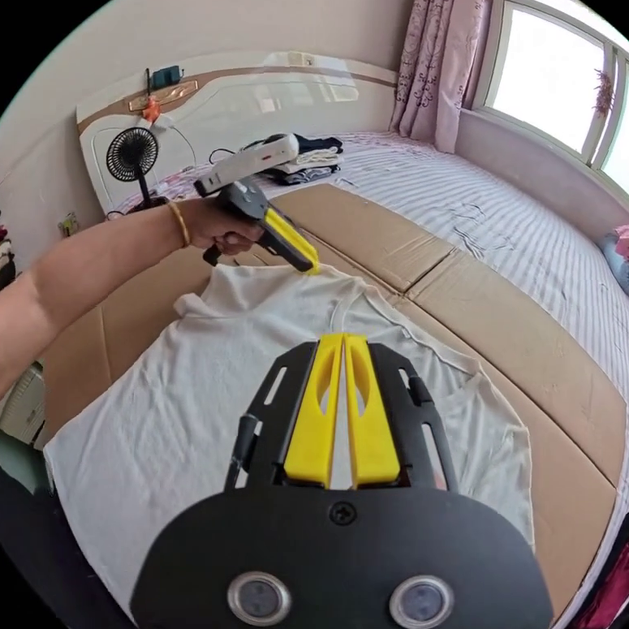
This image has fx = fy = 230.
### Based on this photo, what's the distance between the point at (396, 169) and the point at (189, 500), in m?
1.507 m.

### Based on this photo, what's the distance between the point at (246, 439) and the point at (492, 416), in m?
0.405 m.

### Based on this photo, what's the distance between the point at (495, 485) and the point at (456, 394), in m?
0.168 m.

### Relative to the point at (246, 439), how far back does the point at (456, 394) sit, in m?
0.250 m.

### Tell me the distance from the viewpoint to the point at (495, 485). Report lengths in m.
0.212 m.

